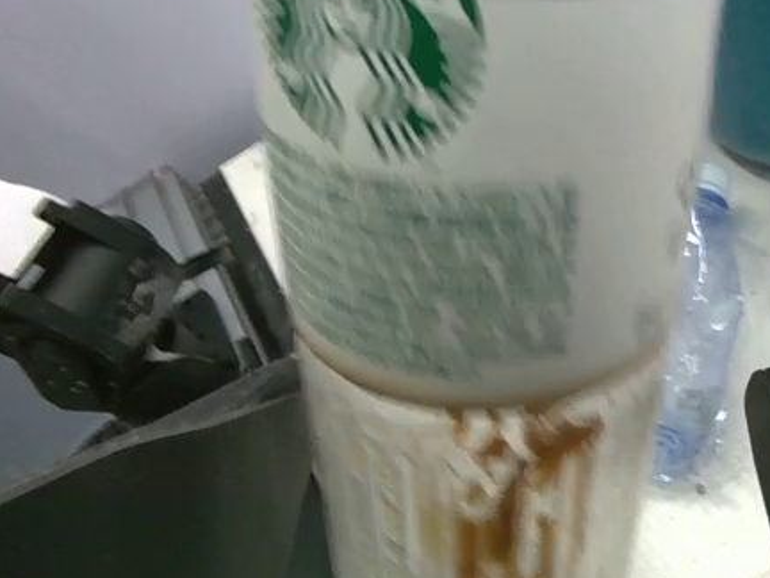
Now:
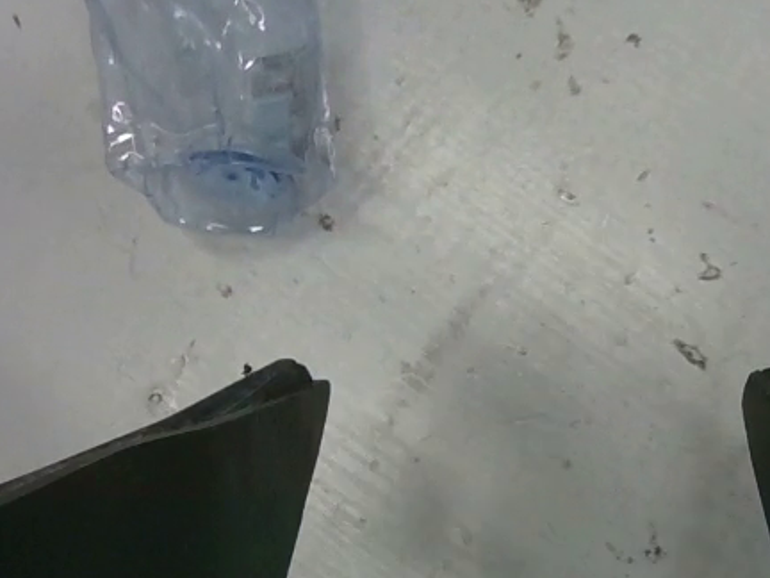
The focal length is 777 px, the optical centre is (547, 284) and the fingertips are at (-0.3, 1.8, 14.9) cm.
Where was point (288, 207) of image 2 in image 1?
[682, 472]
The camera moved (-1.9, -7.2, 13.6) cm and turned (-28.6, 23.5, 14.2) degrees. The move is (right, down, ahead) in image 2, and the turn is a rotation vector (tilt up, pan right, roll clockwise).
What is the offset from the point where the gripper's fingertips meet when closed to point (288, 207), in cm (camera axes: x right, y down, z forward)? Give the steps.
Match in image 1: (682, 472)
Lens distortion: small
Without the rotation = (682, 472) rotated by (28.6, -23.5, -14.2) degrees = (347, 76)
Parallax in y = 76 − 207 = -131 px
Pixels from centre = 76 − 284 = -208 px
Depth = (focal length × move down − pixels from centre × move ahead) / parallax = (777 × (-7.2) − (-208) × 13.6) / (-131) = (-5594.4 − (-2828.8)) / (-131) = -2765.6 / (-131) = 21.1 cm
Right of the camera = (x − centre x) × depth / focal length = (288 − 547) × 21.1 / 777 = -7.0 cm
Down from the camera = (y − centre y) × depth / focal length = (207 − 284) × 21.1 / 777 = -2.1 cm
From the fingertips = (right, down, depth) − fingertips = (-7.0, -2.1, 21.1) − (-0.3, 1.8, 14.9) = (-6.7, -3.9, 6.2) cm
Between the fingers? no
